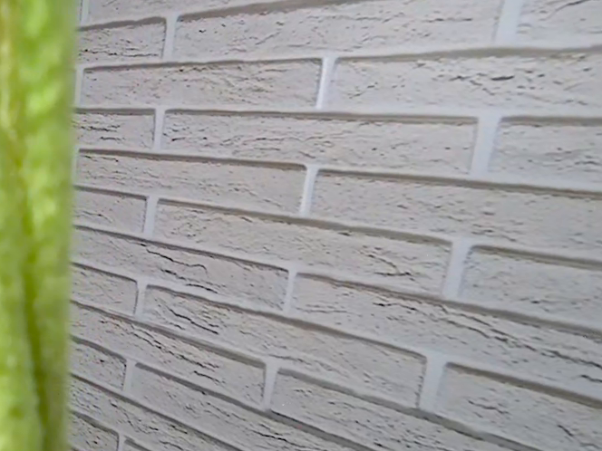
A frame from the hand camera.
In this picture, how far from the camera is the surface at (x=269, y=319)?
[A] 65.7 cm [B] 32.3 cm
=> [A]
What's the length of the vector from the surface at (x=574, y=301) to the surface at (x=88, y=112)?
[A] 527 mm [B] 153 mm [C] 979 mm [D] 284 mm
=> [A]
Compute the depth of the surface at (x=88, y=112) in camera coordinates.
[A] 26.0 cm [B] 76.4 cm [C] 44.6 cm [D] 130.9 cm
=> [B]
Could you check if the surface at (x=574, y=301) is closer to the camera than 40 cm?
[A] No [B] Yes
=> [A]
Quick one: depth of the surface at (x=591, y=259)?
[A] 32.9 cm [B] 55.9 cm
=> [B]
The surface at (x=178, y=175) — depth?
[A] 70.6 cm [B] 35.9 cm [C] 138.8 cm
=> [A]
